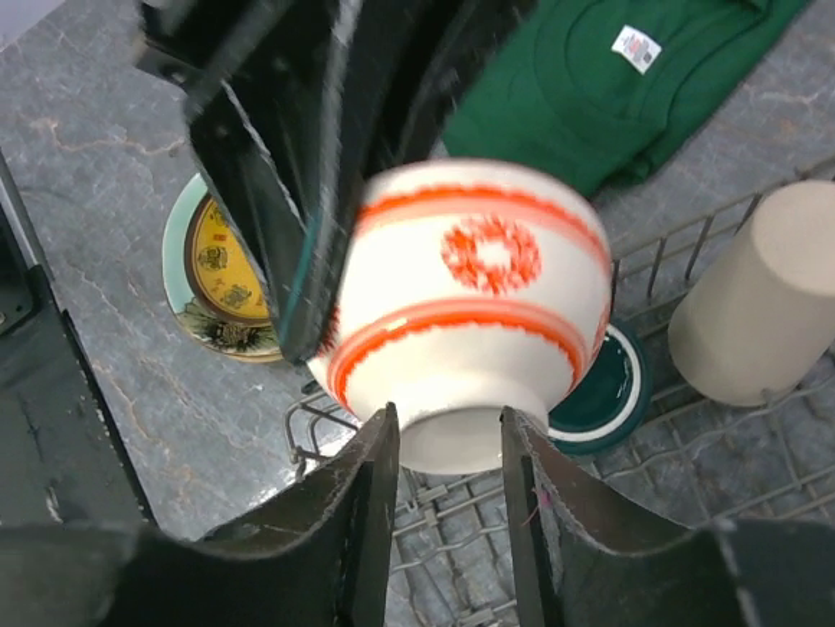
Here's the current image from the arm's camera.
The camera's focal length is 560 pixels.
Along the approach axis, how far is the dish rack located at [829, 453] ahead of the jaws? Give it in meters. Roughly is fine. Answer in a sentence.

The along-axis distance from the fingertips to the dish rack located at [829, 453] works out to 0.09 m.

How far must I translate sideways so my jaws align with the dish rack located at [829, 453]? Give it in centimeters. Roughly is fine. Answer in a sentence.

The arm's lateral step to align the jaws with the dish rack located at [829, 453] is 24 cm right.

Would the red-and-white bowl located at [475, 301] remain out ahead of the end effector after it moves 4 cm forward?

No.

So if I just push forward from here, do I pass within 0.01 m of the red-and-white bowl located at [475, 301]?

No.

